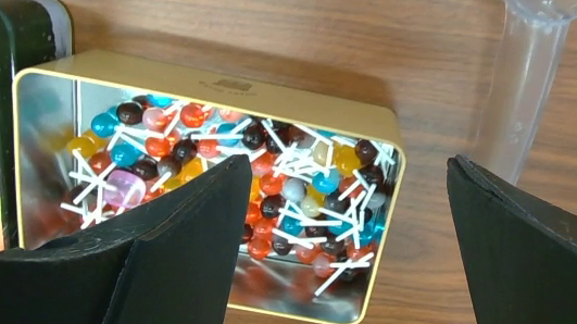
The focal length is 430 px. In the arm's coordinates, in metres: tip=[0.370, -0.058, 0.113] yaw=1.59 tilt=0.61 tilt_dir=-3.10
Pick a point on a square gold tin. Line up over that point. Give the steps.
Square gold tin: pixel (61, 94)
Where the gripper would land: (351, 111)
Offset right in the picture ≈ -0.162 m
Offset up in the picture ≈ 0.004 m
Picture right, in the arm's axes = (cos(yaw), sin(yaw)) = (cos(1.59), sin(1.59)) = (-0.019, 1.000)
Picture up, in the arm's axes = (-sin(yaw), cos(yaw)) = (-1.000, -0.019)
Move = offset right · picture right + offset up · picture up = -0.162 · (-0.019, 1.000) + 0.004 · (-1.000, -0.019) = (-0.001, -0.162) m
New position = tip + move = (0.370, -0.058) + (-0.001, -0.162) = (0.369, -0.220) m
Length of the move = √((-0.001)² + (-0.162)²) = 0.162 m
Lined up before the move (within 0.02 m)? 0.162 ≥ 0.02, so no
